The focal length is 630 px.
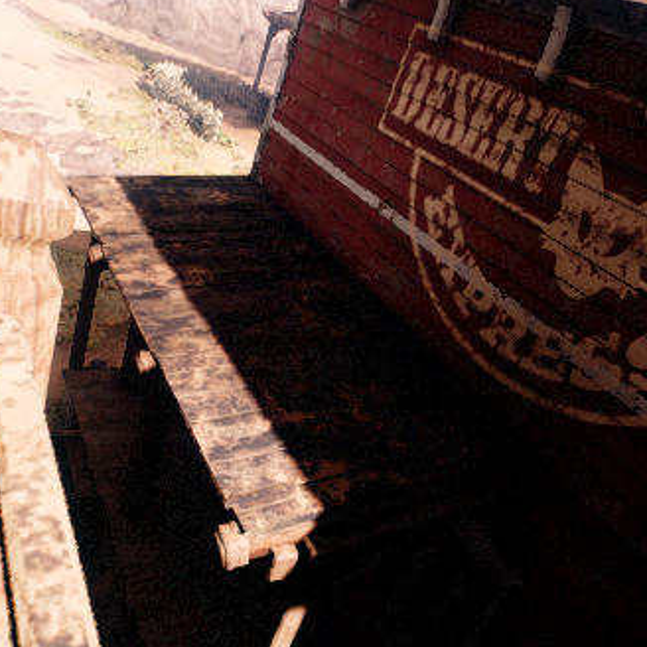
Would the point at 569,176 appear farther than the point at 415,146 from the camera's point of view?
No

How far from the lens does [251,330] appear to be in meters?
5.58

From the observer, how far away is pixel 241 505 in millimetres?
3807

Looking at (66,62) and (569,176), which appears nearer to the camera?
(569,176)

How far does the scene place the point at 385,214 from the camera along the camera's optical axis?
6.47 meters

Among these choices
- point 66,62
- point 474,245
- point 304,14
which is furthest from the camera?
point 66,62

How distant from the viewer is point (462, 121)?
566 cm

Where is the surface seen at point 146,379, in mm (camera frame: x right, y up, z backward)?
(-1369, -469, -5098)

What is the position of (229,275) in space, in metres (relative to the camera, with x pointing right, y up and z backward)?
(-0.90, 0.44, -6.44)

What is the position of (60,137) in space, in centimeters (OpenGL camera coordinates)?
(-702, 490, -1854)

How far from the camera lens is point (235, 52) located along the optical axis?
4068 cm

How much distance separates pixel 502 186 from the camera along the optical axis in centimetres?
520

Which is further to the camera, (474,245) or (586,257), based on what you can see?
(474,245)

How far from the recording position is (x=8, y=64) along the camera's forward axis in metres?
21.1

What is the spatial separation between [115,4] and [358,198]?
36019 millimetres

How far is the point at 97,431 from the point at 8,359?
26.1 ft

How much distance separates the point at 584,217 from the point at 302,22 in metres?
5.24

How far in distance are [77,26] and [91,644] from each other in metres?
37.3

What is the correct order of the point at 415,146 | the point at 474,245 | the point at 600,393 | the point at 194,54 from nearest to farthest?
the point at 600,393 < the point at 474,245 < the point at 415,146 < the point at 194,54

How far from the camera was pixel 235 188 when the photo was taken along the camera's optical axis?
8655 mm

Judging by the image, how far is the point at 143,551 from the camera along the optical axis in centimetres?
675

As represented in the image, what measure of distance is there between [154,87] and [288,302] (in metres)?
21.3

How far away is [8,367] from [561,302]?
4.30m
